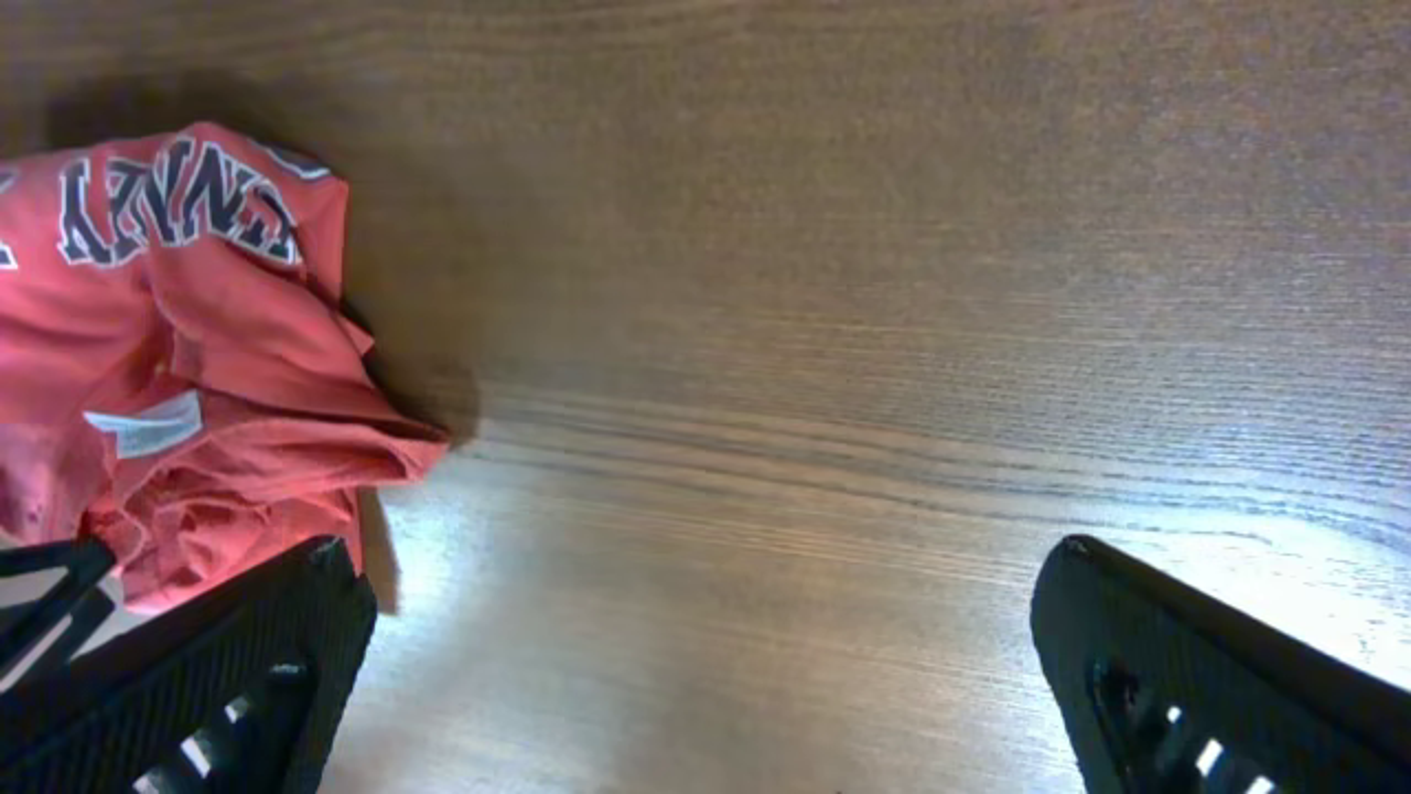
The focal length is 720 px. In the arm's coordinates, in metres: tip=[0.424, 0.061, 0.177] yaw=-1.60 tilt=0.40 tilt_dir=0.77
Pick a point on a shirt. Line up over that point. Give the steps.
Shirt: at (179, 420)
Spot straight below the gripper: (845, 412)
Error right in the image ≈ -0.281 m
Error up in the image ≈ -0.011 m
Image right, in the arm's axes = (cos(yaw), sin(yaw)) = (cos(-1.60), sin(-1.60)) = (-0.029, -1.000)
Image up, in the arm's axes = (-sin(yaw), cos(yaw)) = (1.000, -0.029)
Move = error right × image right + error up × image up = -0.281 × (-0.029, -1.000) + (-0.011) × (1.000, -0.029) = (-0.003, 0.281) m
Goal = tip + move = (0.424, 0.061) + (-0.003, 0.281) = (0.421, 0.342) m
Length of the move = √((-0.003)² + 0.281²) = 0.281 m
Lined up before moving (within 0.02 m)? 0.281 ≥ 0.02, so no
